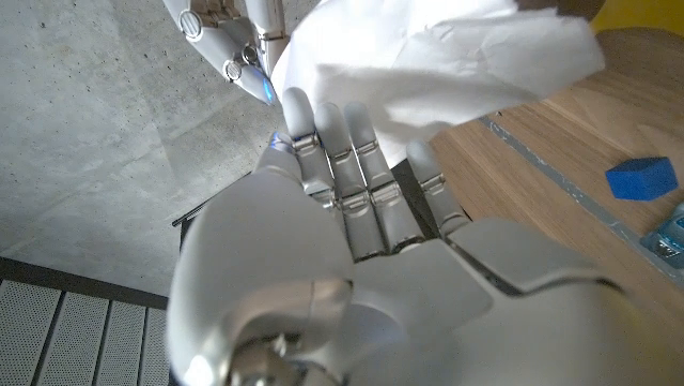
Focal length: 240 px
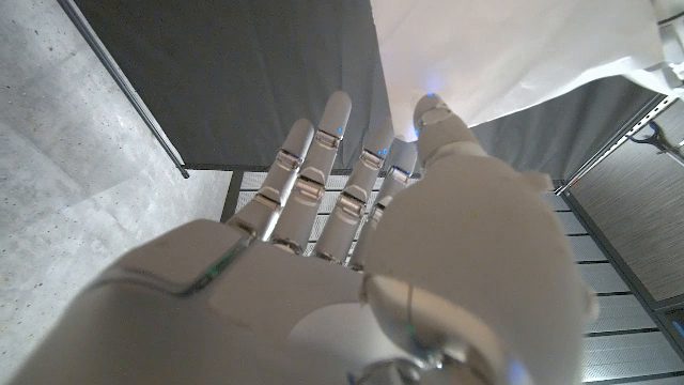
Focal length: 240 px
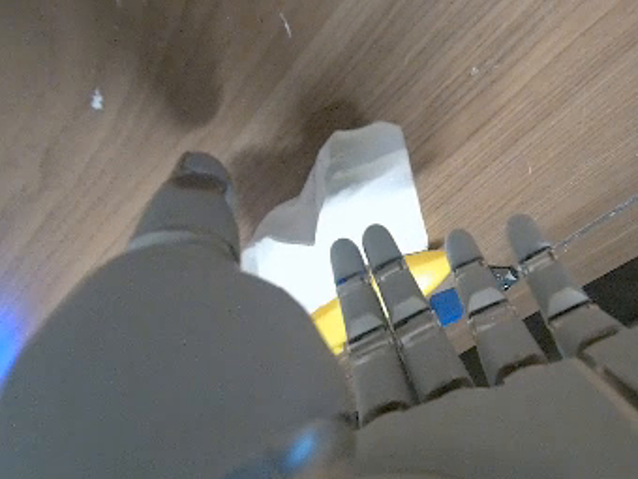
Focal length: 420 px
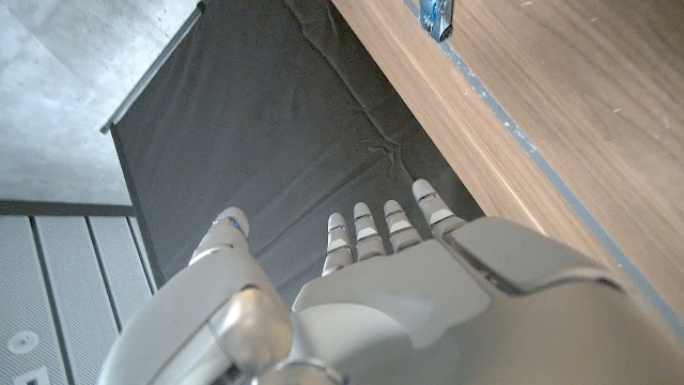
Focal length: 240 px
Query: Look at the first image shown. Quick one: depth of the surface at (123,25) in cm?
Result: approx. 61.6 centimetres
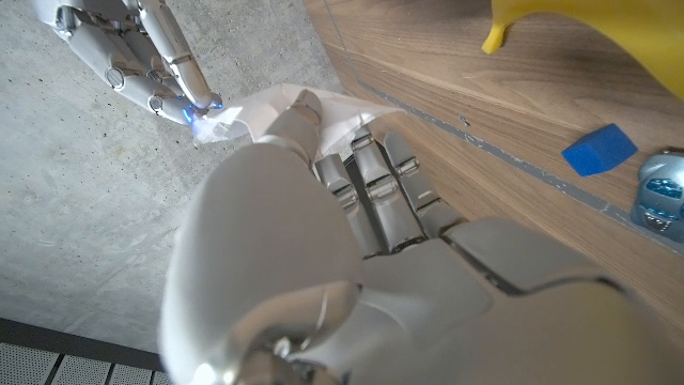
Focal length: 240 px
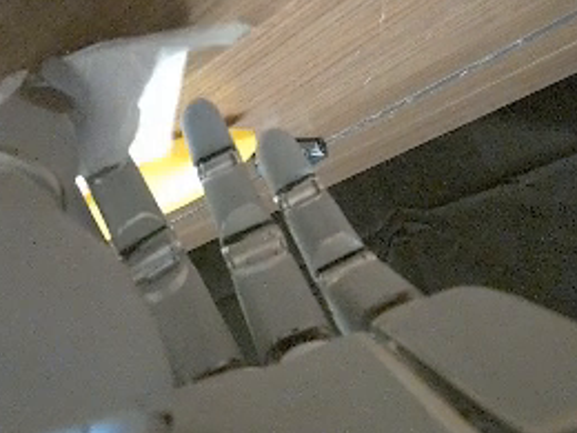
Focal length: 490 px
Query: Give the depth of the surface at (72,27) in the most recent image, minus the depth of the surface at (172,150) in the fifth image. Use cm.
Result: -68.9 centimetres
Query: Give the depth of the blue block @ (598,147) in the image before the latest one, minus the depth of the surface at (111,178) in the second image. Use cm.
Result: -53.3 centimetres
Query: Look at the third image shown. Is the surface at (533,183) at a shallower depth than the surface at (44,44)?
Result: nope
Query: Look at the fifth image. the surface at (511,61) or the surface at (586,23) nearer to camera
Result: the surface at (586,23)
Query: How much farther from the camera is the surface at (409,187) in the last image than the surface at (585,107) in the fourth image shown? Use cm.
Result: 54.6 centimetres
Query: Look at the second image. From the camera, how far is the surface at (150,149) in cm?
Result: approx. 89.0 centimetres
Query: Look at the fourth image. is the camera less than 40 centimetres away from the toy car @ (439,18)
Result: yep
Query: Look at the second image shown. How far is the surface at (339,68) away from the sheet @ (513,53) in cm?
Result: approx. 57.4 centimetres
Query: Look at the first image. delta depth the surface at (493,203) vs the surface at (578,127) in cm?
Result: approx. 20.1 centimetres
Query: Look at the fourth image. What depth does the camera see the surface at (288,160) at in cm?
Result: approx. 62.0 centimetres
